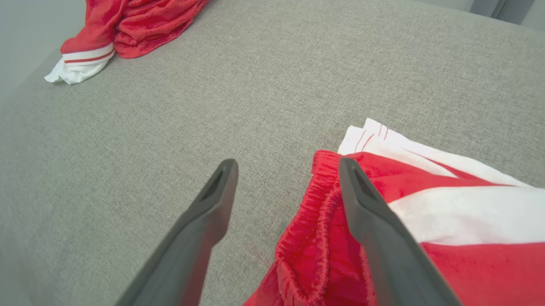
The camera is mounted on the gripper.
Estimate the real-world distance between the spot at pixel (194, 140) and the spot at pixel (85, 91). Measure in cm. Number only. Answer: 19.4
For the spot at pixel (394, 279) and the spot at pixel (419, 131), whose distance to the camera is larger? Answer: spot at pixel (419, 131)
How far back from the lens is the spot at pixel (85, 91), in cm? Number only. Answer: 31.7
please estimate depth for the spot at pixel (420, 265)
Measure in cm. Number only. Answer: 6.2
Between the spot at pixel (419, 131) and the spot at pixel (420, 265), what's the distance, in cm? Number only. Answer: 15.5
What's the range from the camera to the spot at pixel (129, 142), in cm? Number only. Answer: 25.9
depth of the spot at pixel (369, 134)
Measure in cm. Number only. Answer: 18.2
